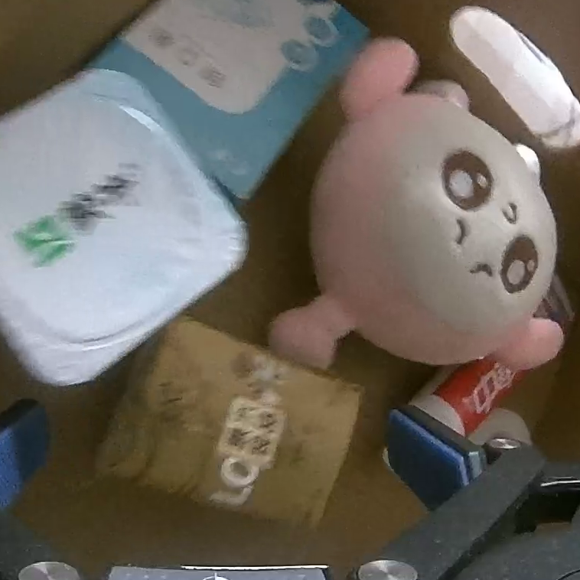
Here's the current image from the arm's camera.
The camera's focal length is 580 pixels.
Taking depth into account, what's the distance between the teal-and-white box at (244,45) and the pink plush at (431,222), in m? 0.094
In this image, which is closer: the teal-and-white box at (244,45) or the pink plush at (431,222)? pink plush
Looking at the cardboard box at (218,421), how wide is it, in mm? 49
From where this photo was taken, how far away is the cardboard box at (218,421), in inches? 6.4
